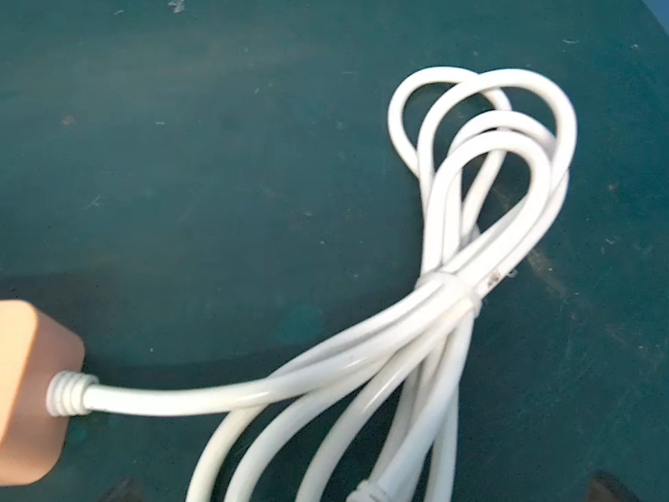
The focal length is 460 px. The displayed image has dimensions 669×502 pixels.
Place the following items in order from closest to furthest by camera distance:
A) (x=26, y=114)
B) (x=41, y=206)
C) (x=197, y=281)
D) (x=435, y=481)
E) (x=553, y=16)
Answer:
1. (x=435, y=481)
2. (x=197, y=281)
3. (x=41, y=206)
4. (x=26, y=114)
5. (x=553, y=16)

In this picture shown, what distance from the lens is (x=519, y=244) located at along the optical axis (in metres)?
0.17

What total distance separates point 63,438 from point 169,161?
0.402 feet

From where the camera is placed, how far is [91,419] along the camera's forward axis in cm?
17.5

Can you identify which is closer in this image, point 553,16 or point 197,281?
point 197,281

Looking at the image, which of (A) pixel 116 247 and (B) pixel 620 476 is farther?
(A) pixel 116 247

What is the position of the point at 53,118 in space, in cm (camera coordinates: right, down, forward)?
(-14.6, -6.5, 24.9)

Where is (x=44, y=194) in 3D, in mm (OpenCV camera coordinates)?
(-135, -25, 224)

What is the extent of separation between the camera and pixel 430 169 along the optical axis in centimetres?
21.3

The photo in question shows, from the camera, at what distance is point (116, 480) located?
16.4 centimetres

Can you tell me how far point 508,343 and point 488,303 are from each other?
0.057ft

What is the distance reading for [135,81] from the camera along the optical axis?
0.26m

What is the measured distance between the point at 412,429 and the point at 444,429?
15mm

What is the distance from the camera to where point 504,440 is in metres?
0.17

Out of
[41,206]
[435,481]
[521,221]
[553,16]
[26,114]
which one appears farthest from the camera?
[553,16]

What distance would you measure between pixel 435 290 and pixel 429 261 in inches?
0.62

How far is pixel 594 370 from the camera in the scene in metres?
0.18

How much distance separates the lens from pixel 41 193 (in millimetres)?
225

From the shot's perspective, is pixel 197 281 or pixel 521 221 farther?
pixel 197 281

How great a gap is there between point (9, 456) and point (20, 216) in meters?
0.11

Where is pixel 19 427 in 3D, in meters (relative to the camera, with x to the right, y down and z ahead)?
(-0.099, 0.052, 0.151)

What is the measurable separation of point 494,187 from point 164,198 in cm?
15.8

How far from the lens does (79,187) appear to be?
226 mm
